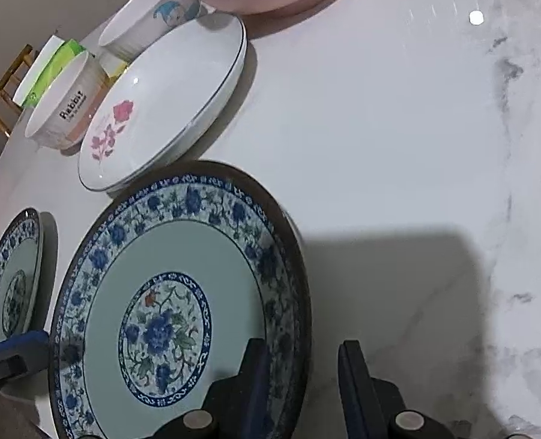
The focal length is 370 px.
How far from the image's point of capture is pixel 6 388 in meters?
0.283

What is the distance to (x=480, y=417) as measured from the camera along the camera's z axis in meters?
0.099

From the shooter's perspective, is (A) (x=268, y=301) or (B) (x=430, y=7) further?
(B) (x=430, y=7)

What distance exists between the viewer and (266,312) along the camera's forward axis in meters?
0.150

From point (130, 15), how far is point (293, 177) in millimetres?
321

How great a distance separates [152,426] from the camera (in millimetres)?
161

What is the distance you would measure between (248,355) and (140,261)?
0.432ft

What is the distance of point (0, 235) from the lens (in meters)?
0.452

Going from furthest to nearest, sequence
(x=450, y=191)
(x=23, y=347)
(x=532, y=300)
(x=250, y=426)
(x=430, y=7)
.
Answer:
(x=430, y=7) > (x=23, y=347) > (x=450, y=191) > (x=532, y=300) > (x=250, y=426)

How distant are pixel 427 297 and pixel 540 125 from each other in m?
0.095

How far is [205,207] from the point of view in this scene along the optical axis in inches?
7.60

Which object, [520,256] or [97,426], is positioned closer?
[520,256]

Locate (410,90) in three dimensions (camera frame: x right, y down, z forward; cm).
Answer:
(7.1, -6.9, 17.4)

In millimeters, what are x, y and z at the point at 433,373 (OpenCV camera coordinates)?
(58, 55, 115)

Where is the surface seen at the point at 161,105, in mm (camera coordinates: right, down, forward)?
(-94, -99, 297)

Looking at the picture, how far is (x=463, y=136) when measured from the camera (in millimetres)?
148

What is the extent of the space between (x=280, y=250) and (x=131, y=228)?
0.397ft

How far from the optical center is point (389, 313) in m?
0.134

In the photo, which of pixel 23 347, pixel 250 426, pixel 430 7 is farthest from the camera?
pixel 430 7

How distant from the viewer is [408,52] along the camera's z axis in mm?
186

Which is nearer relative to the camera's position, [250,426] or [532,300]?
[250,426]

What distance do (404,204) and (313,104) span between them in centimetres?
8.8

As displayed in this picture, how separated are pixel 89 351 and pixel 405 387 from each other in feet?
0.628
